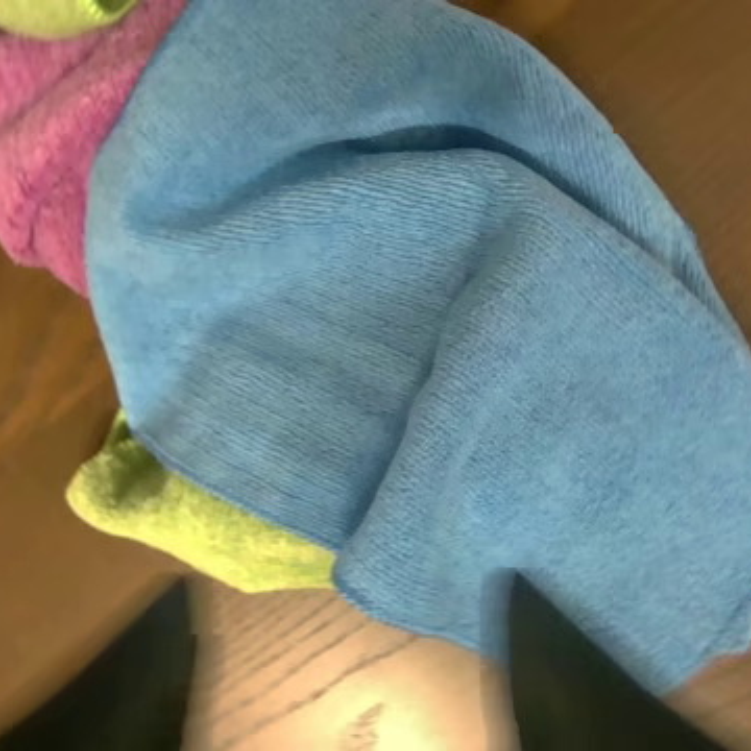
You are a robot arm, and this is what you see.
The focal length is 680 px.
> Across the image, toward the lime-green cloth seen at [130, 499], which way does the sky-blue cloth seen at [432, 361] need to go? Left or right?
Left.
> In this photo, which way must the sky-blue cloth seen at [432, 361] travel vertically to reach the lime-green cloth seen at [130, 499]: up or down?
Down.
